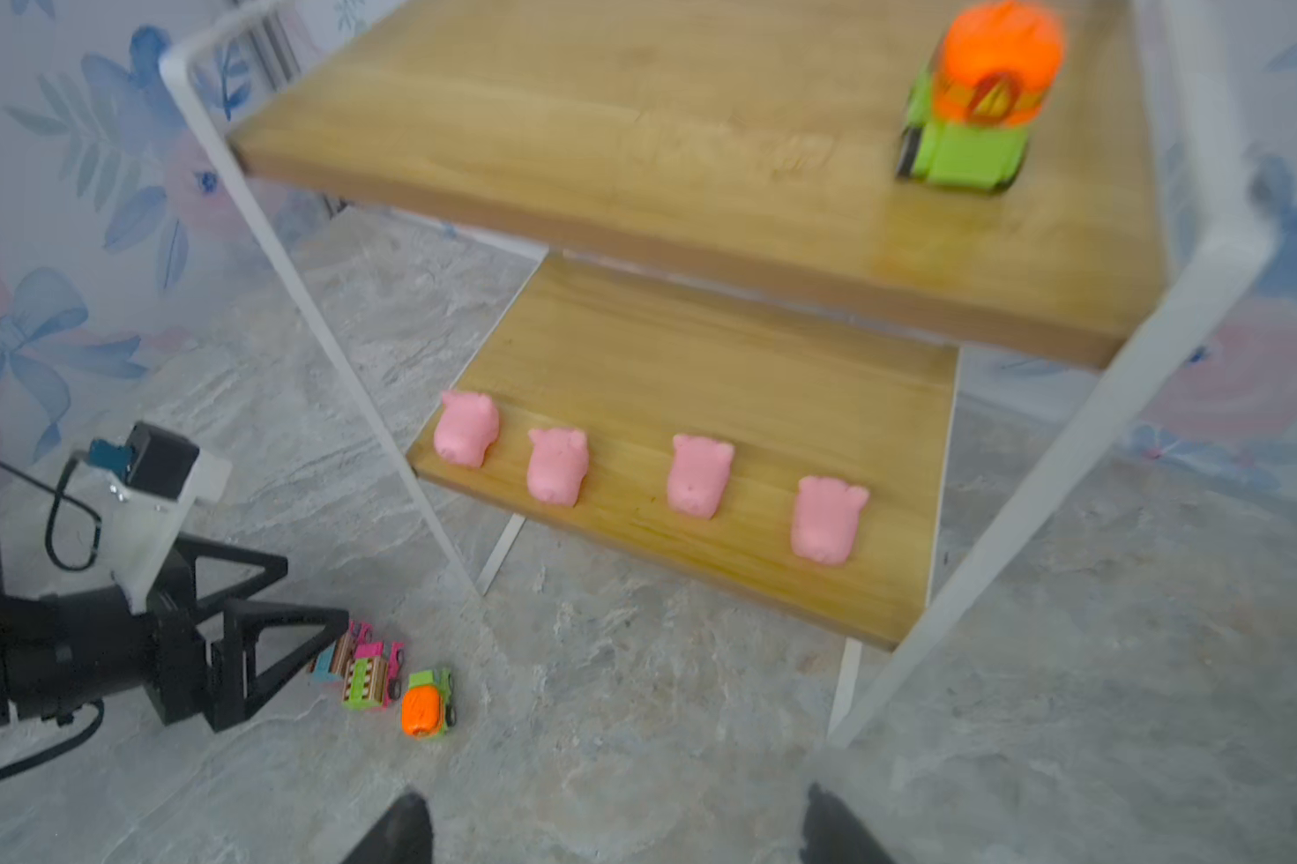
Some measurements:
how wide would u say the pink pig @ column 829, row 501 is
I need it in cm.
About 3.0 centimeters.

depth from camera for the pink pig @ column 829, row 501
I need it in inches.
About 11.3 inches.

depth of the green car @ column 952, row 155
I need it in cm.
About 15.3 centimeters.

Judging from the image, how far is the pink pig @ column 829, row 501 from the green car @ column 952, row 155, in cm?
About 16.0 centimeters.

